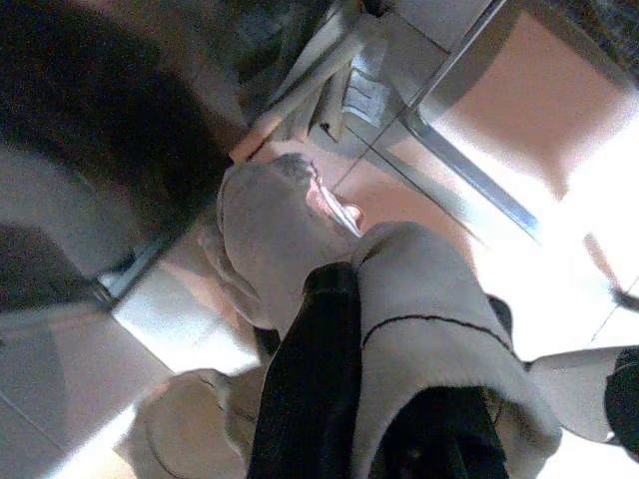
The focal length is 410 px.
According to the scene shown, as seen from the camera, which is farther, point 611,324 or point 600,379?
point 611,324

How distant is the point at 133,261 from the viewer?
2.126 ft

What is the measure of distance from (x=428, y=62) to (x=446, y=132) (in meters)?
0.123

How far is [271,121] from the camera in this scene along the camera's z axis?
26.95 inches

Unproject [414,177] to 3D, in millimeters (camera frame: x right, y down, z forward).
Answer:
(153, -103, 685)

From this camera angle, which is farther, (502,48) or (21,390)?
(502,48)

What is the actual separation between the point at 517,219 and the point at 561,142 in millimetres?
151

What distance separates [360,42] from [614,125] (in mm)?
452

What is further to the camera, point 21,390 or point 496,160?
point 496,160

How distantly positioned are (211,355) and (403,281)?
64.9 centimetres

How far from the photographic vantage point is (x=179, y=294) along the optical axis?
2.180 ft

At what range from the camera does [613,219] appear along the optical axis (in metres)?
0.692

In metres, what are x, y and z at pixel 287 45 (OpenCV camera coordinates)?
(-0.052, -0.279, 0.589)

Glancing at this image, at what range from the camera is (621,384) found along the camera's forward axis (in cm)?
34.4

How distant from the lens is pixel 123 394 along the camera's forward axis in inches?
18.98

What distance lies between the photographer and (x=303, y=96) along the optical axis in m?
0.679

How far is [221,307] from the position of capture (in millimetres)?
668

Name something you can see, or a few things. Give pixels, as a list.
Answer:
- grey-beige garment (271, 230)
